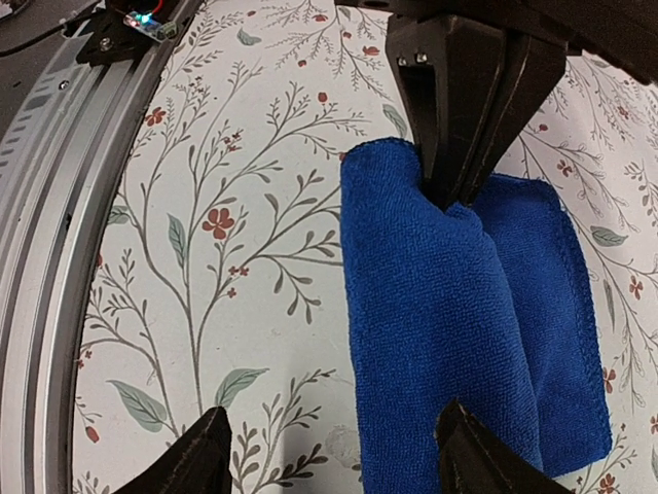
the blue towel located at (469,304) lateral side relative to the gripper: right
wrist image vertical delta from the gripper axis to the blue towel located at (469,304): 30 millimeters up
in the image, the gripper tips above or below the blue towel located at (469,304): below
